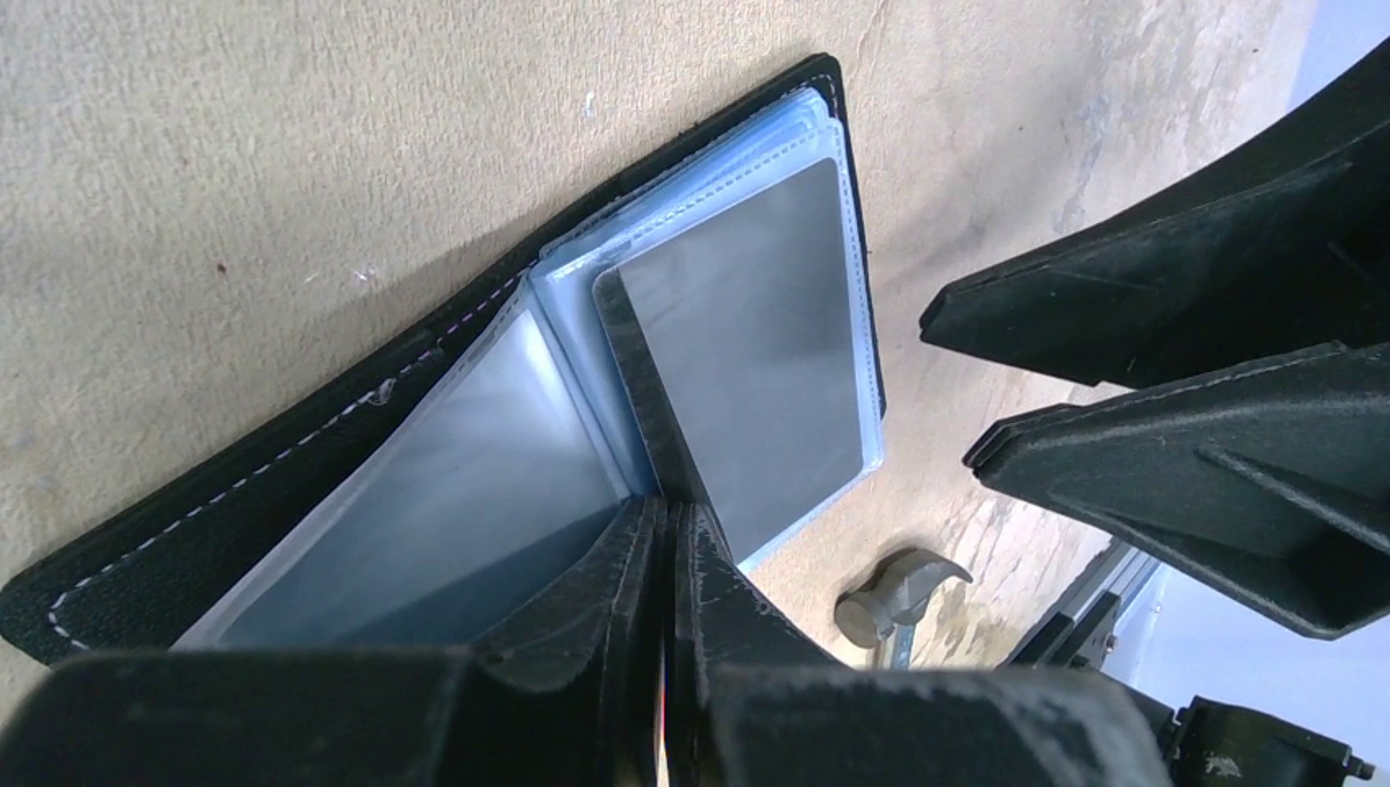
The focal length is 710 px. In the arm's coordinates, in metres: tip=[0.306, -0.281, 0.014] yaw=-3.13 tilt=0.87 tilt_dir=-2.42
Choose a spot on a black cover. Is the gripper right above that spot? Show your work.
Black cover: at (123, 589)
Spot straight below the gripper: (646, 503)
Gap right in the picture: about -0.088 m
Gap up in the picture: about 0.019 m (measured in the arm's xy plane; from this camera angle, the point appears below the landing spot)
Picture right, in the arm's axes = (cos(yaw), sin(yaw)) = (cos(-3.13), sin(-3.13)) = (-1.000, -0.012)
Picture up, in the arm's axes = (-sin(yaw), cos(yaw)) = (0.012, -1.000)
Move = gap right * picture right + gap up * picture up = -0.088 * (-1.000, -0.012) + 0.019 * (0.012, -1.000) = (0.088, -0.018) m
New position = tip + move = (0.306, -0.281) + (0.088, -0.018) = (0.394, -0.299) m
Distance to move = sqrt(0.088^2 + (-0.018)^2) = 0.090 m
Lined up (within 0.02 m)? 0.090 >= 0.02, so no
